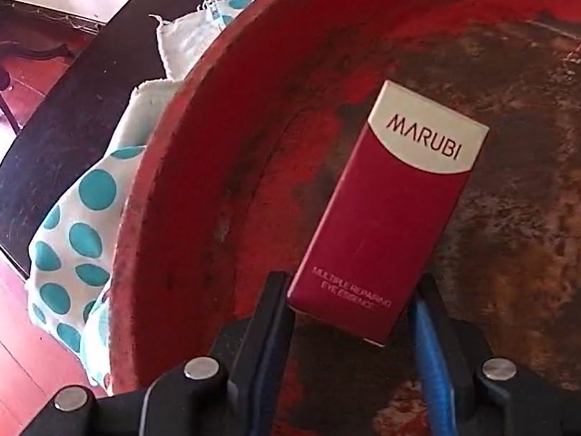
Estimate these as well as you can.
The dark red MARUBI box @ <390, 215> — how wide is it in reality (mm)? about 27 millimeters
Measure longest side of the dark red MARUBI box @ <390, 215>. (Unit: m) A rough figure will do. about 0.06 meters
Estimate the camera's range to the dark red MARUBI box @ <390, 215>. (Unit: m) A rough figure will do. about 0.10 meters
